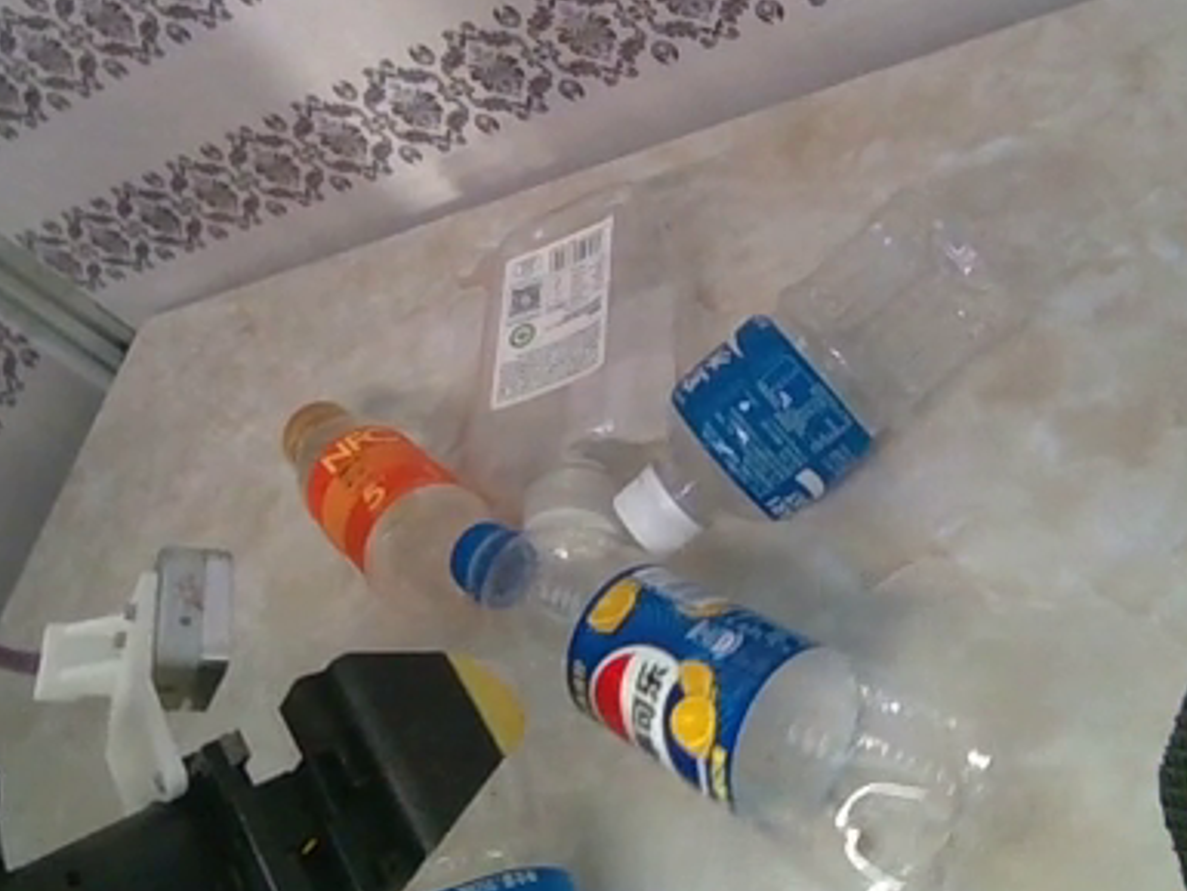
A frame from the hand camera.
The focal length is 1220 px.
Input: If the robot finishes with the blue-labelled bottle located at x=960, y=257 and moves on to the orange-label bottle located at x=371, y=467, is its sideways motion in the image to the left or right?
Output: Left
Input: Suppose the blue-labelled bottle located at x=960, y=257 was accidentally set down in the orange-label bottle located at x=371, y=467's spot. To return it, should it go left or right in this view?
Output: Right
